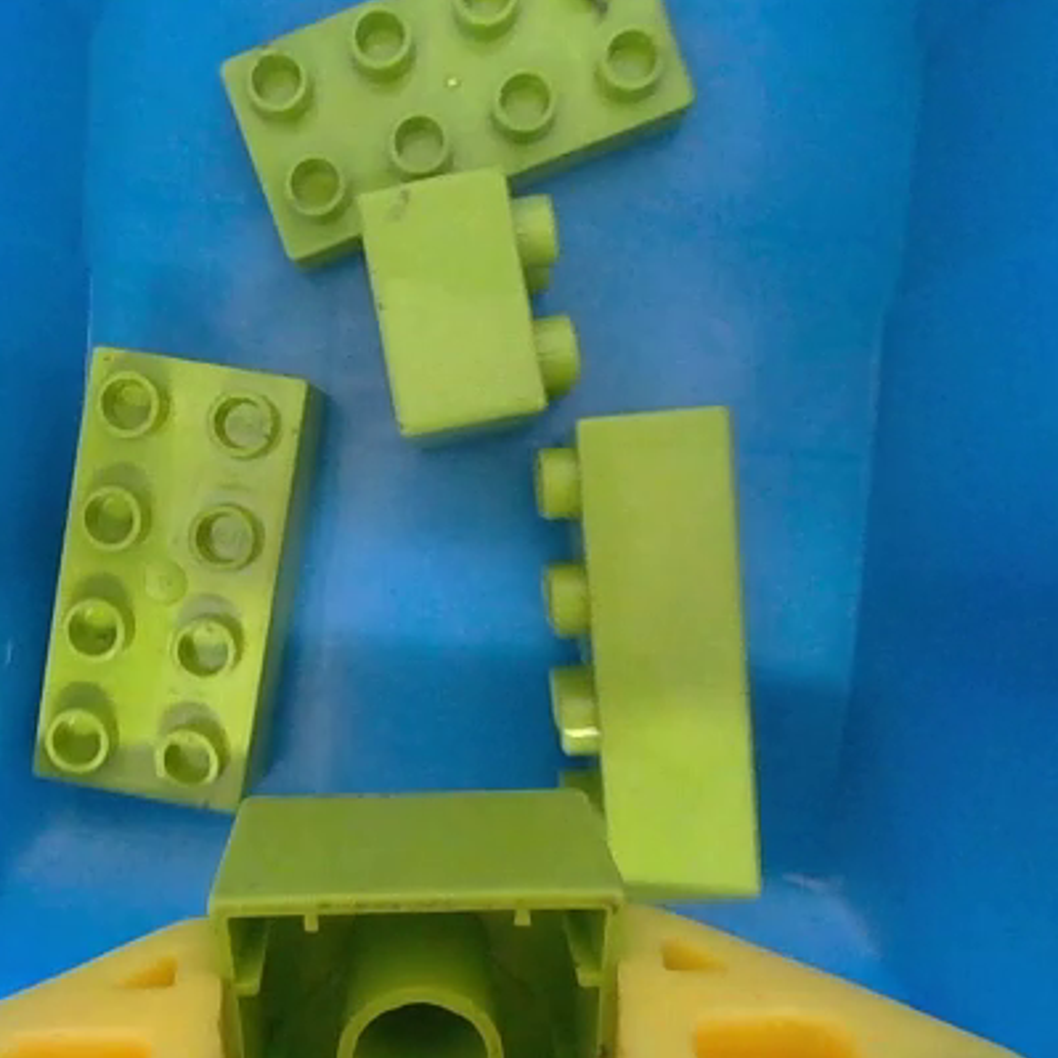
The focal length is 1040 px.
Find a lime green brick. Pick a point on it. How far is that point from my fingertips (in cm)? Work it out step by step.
Where the fingertips would meet: at (415, 968), depth ~ 9.3 cm
Lime green brick: at (192, 481), depth ~ 14.7 cm
Forward = object depth - fingertip depth = 14.7 - 9.3 = 5.4 cm
Right of the fingertips ~ -3.1 cm
Down from the fingertips ~ -4.9 cm
Total distance = sqrt(forward**2 + right**2 + down**2) = sqrt(5.4**2 + (-3.1)**2 + (-4.9)**2) = 7.9 cm
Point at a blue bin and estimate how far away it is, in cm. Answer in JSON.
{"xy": [934, 237], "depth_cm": 14.1}
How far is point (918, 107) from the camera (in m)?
0.15
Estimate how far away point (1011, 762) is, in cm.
11.4
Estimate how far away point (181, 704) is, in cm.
15.0
